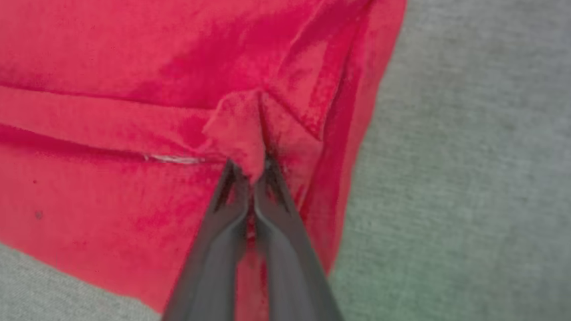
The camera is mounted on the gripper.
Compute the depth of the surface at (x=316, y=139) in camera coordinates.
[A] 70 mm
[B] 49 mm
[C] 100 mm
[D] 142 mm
C
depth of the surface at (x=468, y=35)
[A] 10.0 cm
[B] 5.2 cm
A
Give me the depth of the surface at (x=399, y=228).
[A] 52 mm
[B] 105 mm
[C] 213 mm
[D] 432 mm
B
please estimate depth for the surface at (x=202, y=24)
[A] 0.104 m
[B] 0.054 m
A
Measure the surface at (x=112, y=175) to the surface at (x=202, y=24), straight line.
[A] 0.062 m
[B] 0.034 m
A
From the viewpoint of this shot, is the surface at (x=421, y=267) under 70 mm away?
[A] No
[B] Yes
A
